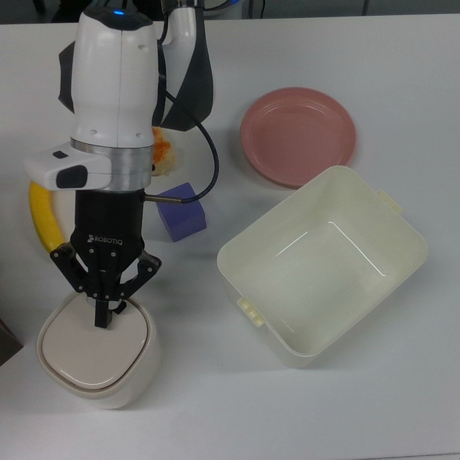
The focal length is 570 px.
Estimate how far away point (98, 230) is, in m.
0.620
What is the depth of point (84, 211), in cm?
62.0
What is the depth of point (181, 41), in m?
0.678
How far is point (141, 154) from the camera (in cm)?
60.4
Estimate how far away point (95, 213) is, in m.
0.615
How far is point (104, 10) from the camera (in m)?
0.574
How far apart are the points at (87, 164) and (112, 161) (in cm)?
2.6
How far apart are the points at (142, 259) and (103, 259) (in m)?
0.045
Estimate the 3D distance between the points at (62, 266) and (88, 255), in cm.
4.1
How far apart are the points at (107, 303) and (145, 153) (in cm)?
19.3
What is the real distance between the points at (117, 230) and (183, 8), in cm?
27.4
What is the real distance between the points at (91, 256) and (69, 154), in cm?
12.5
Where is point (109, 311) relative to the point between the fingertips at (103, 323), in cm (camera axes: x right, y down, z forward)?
1.0, -1.7, -1.4
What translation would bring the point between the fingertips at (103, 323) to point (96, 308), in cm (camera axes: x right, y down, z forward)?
-0.4, -2.1, -1.9
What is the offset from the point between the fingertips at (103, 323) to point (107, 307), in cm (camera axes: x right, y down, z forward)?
0.9, -2.2, -2.0
